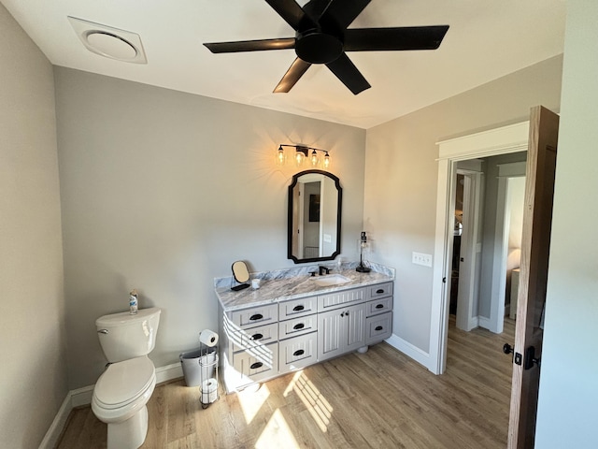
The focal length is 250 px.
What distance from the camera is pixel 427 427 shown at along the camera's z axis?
1.80 meters

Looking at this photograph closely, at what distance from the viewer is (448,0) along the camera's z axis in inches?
47.2

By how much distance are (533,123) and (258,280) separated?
2.18 m

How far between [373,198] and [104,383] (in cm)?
299

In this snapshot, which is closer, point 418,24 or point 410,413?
point 418,24

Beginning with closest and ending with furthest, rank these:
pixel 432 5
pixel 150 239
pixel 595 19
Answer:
1. pixel 595 19
2. pixel 432 5
3. pixel 150 239

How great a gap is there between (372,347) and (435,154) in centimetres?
219

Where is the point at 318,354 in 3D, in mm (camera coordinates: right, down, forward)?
(187, 1265, 2406)

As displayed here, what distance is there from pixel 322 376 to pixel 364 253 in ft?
5.00

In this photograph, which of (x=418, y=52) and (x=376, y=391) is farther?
(x=376, y=391)

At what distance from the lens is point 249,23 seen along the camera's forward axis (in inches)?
54.7

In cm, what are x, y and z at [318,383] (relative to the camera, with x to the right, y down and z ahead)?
(17, 145, 224)

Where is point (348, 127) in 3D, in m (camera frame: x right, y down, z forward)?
(0.61, -1.19, 3.03)

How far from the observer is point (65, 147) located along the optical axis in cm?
184

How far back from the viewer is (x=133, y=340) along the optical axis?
6.28 feet

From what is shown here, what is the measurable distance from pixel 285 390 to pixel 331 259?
1435 mm

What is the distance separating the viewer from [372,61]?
5.58 ft

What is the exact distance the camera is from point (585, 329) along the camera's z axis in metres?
0.79

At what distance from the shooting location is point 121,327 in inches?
73.7

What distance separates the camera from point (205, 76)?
6.35ft

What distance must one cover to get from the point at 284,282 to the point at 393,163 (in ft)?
5.93

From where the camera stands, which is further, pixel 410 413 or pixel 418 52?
pixel 410 413

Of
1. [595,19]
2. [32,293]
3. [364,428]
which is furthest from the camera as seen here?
[364,428]
